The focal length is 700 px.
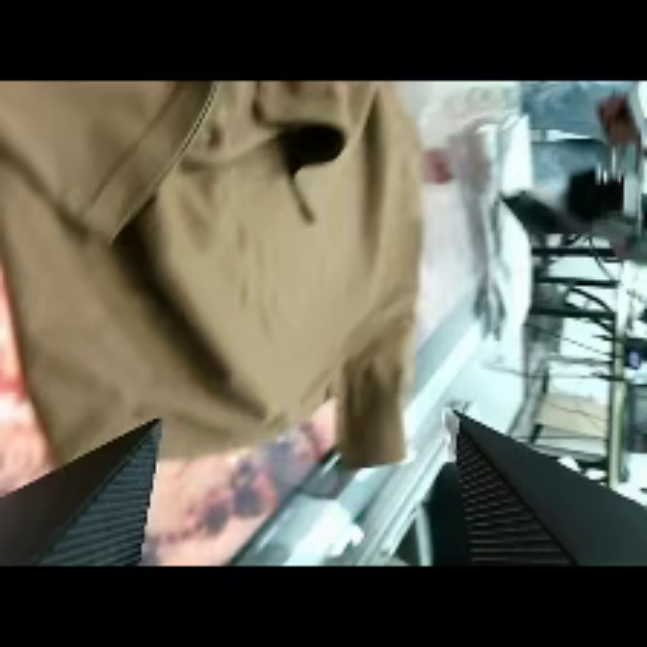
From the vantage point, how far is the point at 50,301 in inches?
13.58

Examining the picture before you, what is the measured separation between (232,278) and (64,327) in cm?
14.5

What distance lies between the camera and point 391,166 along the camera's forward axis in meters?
0.685

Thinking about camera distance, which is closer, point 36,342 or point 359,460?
point 36,342

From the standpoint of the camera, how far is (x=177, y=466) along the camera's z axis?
0.443 m

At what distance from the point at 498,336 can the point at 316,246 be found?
1.948 ft

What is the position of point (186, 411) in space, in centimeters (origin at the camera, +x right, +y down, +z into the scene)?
(-7.4, 4.9, 44.3)

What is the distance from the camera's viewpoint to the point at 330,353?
1.989ft

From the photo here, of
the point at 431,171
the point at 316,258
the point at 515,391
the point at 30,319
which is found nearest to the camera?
the point at 30,319

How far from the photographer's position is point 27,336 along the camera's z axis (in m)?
0.335

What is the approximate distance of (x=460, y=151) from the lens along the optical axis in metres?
0.876

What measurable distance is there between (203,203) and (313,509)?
30.6 cm

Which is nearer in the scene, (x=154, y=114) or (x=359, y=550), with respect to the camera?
(x=154, y=114)

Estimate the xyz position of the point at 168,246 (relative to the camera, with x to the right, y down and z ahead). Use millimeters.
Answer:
(-79, -53, 416)

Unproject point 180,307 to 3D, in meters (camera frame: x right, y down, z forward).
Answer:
(-0.075, -0.017, 0.429)

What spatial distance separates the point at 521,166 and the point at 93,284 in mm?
820

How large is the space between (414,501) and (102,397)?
19.56 inches

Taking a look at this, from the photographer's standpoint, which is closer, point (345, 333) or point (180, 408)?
point (180, 408)

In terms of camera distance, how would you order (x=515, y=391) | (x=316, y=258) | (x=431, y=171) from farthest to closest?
(x=515, y=391)
(x=431, y=171)
(x=316, y=258)

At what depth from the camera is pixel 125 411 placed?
15.57 inches

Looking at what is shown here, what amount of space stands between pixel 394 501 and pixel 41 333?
521mm

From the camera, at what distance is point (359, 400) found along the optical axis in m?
0.649

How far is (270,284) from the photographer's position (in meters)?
0.516
